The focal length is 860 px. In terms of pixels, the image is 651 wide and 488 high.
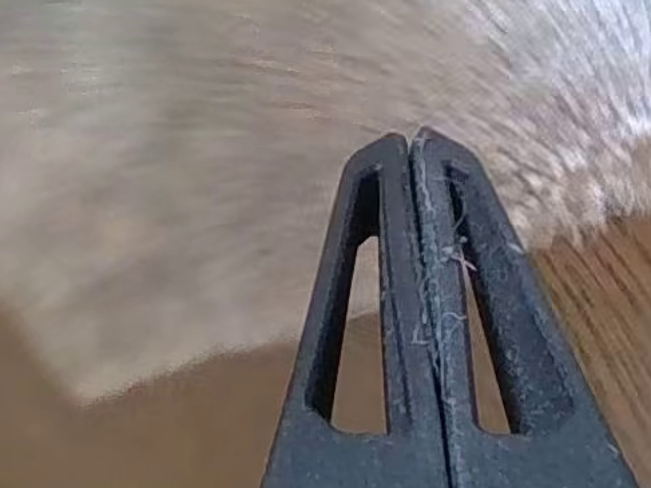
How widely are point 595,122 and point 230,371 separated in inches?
7.37

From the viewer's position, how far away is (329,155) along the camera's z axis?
235 millimetres

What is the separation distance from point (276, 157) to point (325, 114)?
0.03 metres

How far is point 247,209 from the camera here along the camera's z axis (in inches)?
10.37

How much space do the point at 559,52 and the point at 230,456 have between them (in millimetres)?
252

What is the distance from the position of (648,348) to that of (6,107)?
0.733ft

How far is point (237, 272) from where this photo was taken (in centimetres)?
28.6

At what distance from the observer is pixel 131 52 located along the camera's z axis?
9.89 inches

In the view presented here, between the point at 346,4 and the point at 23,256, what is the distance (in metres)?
0.21

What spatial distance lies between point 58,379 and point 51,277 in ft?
0.25

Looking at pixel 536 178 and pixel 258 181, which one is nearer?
pixel 536 178

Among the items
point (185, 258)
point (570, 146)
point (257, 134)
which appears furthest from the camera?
point (185, 258)

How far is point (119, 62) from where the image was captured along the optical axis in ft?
0.84

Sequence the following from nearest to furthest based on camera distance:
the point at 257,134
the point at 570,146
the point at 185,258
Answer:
the point at 570,146 → the point at 257,134 → the point at 185,258

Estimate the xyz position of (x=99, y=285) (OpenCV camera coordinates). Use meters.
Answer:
(-0.088, 0.016, 0.337)

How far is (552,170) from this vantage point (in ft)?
0.66

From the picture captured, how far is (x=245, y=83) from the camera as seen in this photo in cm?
23.4

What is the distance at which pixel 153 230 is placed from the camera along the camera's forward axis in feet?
0.97

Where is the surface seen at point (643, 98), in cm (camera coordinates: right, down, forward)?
(6.7, -3.1, 17.9)

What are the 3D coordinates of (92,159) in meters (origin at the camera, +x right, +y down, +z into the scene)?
(-0.079, -0.029, 0.292)

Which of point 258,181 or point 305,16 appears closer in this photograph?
point 305,16

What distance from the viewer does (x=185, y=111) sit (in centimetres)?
25.4
